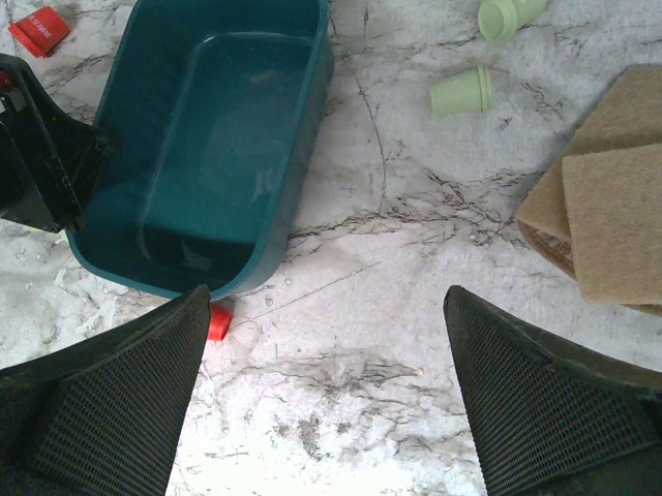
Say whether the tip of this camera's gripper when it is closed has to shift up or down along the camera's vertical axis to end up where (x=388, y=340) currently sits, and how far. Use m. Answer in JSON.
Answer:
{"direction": "down", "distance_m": 0.050}

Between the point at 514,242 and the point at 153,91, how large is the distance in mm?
321

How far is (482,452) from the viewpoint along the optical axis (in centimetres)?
11.3

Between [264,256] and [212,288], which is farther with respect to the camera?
[212,288]

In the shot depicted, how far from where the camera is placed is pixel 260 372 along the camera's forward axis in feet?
1.046

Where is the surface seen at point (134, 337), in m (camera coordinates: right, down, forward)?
(-0.047, 0.021, 0.095)

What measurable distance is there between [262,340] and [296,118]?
6.74 inches

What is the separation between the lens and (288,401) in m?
0.312

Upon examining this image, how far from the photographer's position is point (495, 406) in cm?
10.3

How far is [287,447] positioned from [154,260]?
0.185 m

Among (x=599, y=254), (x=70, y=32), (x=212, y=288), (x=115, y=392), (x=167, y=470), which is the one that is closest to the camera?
(x=115, y=392)

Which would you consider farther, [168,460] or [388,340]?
[388,340]

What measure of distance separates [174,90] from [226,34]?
0.069 m

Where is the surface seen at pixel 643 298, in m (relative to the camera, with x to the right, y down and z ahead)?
(0.169, 0.026, 0.218)

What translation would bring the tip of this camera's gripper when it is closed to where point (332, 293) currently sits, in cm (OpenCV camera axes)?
(0.5, 1.6, 16.9)

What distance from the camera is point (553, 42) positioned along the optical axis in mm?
316

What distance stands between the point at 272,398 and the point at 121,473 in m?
0.238

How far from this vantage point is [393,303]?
30.9cm

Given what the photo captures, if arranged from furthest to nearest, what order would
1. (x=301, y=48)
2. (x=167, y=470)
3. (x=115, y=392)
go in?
1. (x=301, y=48)
2. (x=167, y=470)
3. (x=115, y=392)

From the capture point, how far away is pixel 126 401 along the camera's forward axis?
88mm

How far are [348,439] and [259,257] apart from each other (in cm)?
15.5

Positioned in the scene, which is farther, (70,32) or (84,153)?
(70,32)

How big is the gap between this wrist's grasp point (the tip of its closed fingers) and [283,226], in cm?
14.8

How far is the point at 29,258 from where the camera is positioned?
0.368m

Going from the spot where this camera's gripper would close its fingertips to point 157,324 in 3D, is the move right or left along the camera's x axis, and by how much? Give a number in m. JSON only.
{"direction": "left", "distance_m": 0.040}

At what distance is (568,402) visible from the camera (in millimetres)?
72

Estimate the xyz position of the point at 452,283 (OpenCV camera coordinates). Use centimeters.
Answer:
(8.9, 2.5, 30.4)
